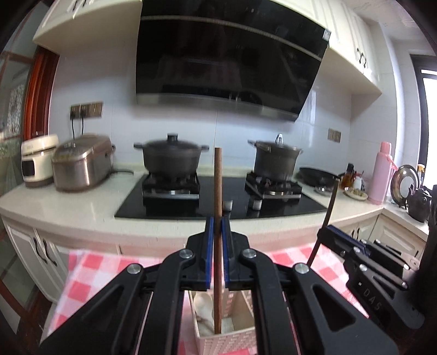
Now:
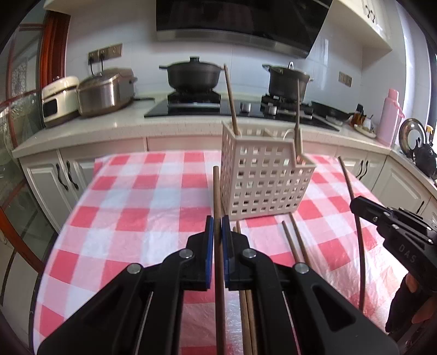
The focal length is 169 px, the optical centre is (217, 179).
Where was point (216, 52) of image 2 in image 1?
[199, 120]
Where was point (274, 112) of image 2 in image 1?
[258, 207]
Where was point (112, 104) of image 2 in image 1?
[87, 183]
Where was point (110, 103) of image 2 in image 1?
[85, 181]
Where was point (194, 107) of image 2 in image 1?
[171, 198]
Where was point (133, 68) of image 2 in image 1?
[112, 134]
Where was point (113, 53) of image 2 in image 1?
[94, 112]
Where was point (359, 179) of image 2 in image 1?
hidden
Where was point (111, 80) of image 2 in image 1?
[84, 155]
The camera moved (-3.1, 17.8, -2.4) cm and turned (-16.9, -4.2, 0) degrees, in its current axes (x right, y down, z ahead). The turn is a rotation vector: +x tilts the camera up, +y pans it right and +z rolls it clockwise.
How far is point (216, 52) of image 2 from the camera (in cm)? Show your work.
Match in image 1: (199, 120)
Lens distortion: too large to triangulate
Estimated depth ≈ 79.0 cm
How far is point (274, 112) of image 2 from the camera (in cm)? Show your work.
Match in image 1: (258, 207)
Lens distortion: too large to triangulate
Estimated depth ≈ 57.3 cm
